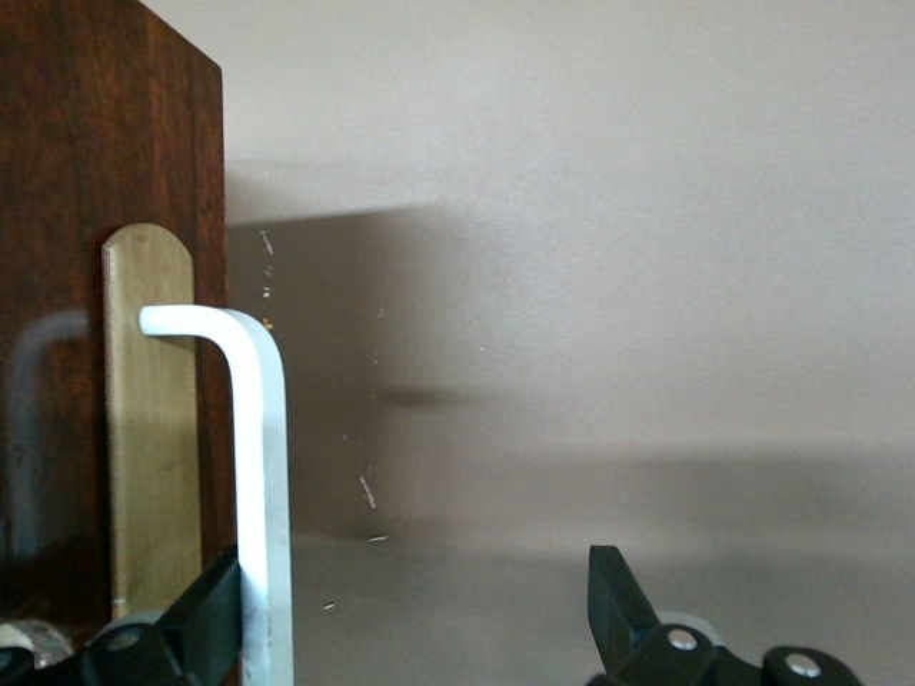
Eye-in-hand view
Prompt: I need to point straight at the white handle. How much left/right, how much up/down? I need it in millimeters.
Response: left 42 mm / up 67 mm

